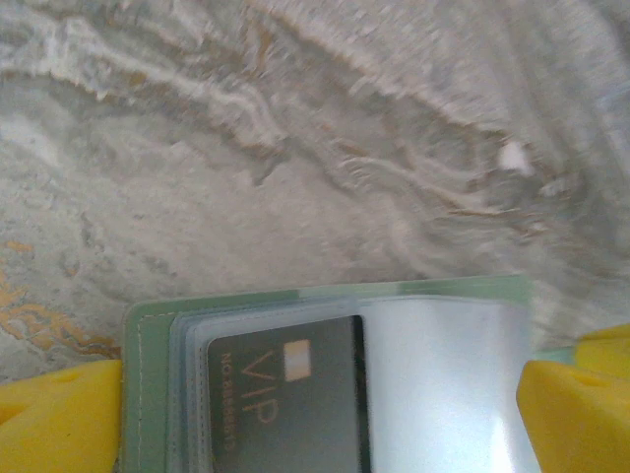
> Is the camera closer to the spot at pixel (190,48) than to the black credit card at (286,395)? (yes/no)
No.
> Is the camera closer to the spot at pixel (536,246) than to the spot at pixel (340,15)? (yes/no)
No.
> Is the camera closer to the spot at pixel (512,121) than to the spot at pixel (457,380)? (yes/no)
No.
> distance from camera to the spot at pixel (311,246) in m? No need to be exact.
Close to 0.14 m.
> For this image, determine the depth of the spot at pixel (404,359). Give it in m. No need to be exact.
0.13 m from the camera.
